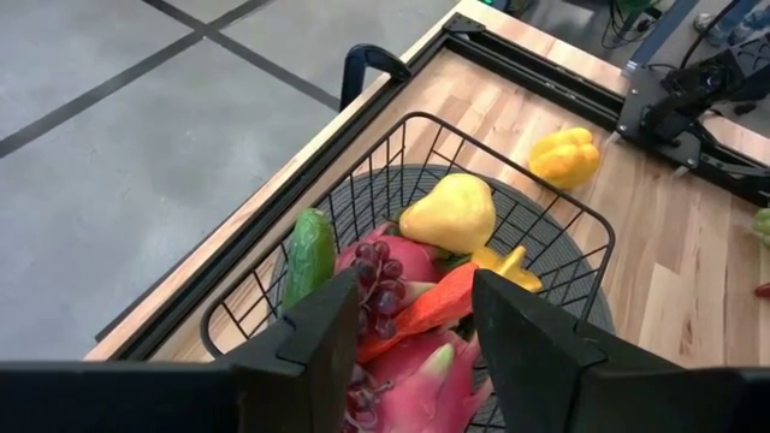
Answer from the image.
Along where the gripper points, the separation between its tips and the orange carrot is 6.6 inches.
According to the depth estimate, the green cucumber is 11.3 inches from the camera.
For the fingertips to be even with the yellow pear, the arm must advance 9.8 inches.
